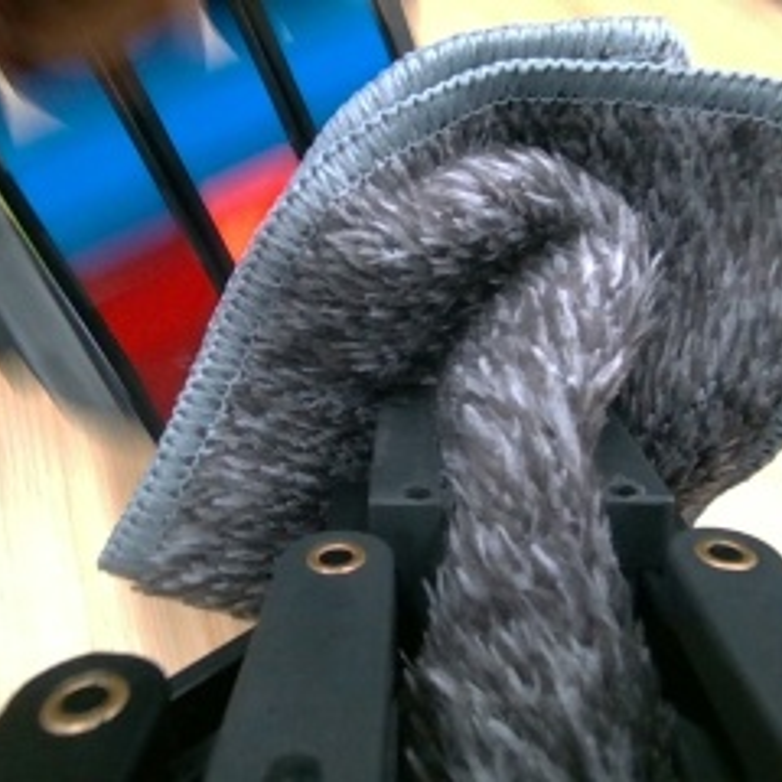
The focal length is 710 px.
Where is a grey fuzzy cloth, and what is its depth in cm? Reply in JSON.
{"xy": [584, 229], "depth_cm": 8.2}
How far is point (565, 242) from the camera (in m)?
0.083
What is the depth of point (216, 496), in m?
0.090
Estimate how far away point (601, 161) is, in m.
0.082
